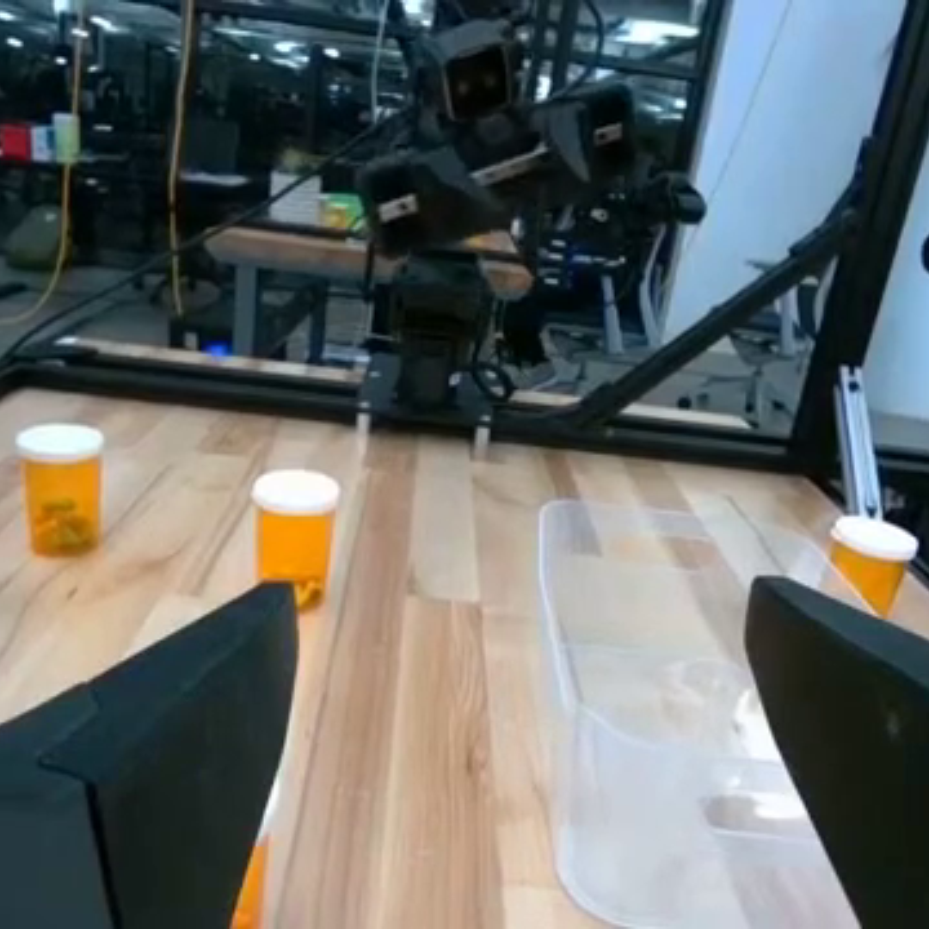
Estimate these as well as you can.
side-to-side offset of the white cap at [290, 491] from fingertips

left 10.3 centimeters

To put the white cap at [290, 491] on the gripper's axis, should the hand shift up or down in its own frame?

down

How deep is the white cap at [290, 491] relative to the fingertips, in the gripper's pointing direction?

33.3 centimeters

